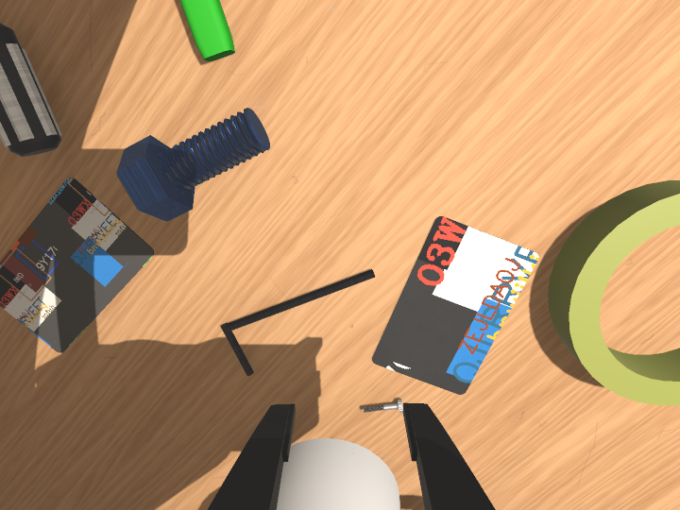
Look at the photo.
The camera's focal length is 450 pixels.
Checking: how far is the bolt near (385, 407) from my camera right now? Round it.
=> roughly 24cm
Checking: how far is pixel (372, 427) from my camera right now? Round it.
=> roughly 25cm
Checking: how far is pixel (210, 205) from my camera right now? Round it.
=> roughly 22cm
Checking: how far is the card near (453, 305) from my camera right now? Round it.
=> roughly 23cm
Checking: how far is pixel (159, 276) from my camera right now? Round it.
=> roughly 23cm
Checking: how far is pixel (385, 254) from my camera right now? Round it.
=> roughly 22cm
